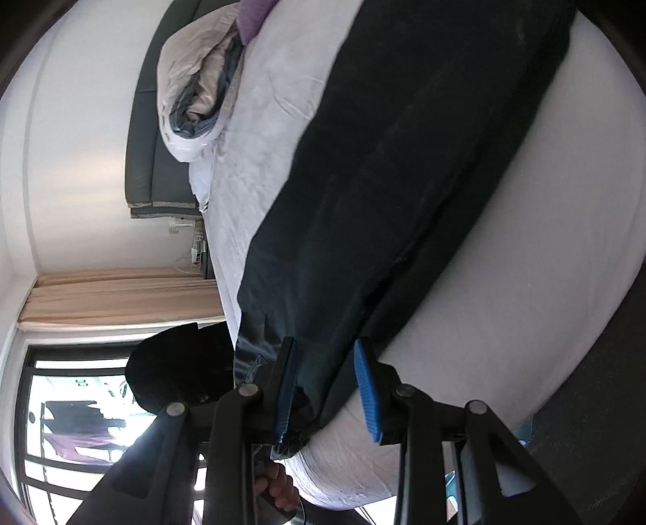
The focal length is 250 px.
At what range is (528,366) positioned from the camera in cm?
7.6

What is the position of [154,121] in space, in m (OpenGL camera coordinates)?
(-1.241, 1.156, -1.236)

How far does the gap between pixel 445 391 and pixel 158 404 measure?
4.967 ft

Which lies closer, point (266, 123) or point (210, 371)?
point (266, 123)

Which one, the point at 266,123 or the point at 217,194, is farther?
the point at 217,194

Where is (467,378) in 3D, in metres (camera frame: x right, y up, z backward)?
(0.074, -0.051, -0.104)

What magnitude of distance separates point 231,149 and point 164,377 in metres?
1.225

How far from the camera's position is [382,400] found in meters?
0.075

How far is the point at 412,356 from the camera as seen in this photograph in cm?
13.7

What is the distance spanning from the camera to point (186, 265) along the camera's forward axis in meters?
2.103

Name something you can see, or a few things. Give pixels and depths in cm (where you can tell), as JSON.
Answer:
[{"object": "dark headboard", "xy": [141, 141], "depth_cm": 127.7}, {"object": "window", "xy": [81, 404]}, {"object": "pants", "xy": [404, 181]}, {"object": "rolled duvet", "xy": [198, 85], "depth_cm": 64.7}]

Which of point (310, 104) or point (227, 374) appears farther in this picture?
point (227, 374)

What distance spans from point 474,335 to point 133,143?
2.166 m

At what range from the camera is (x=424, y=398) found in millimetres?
70

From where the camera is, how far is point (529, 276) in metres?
0.079

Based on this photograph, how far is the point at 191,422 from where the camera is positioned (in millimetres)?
62

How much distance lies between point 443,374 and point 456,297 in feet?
0.141

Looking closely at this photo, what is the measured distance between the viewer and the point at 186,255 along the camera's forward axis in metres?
2.085
